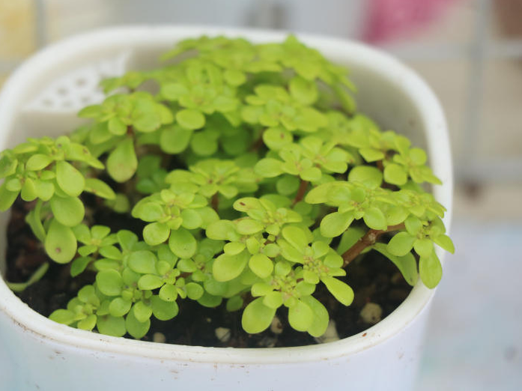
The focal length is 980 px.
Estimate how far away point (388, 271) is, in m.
0.22
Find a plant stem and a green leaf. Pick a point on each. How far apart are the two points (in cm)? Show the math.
Plant stem: pixel (367, 243), depth ~ 19.0 cm
Green leaf: pixel (122, 161), depth ~ 20.8 cm
Gap across the image ~ 5.3 cm
Depth gap = 20.8 - 19.0 = 1.8 cm
Total distance = sqrt(gap across the image**2 + depth gap**2) = sqrt(5.3**2 + 1.8**2) = 5.6 cm
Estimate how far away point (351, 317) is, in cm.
20.5
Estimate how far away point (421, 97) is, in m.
0.23
